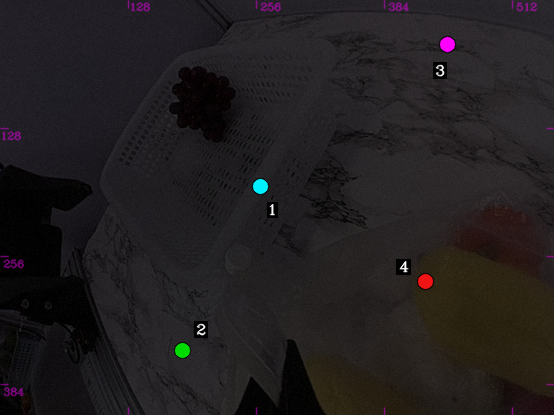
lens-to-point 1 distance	8.9 in
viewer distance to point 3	11.5 in
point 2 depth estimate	13.4 in
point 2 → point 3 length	20.3 in
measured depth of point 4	5.8 in
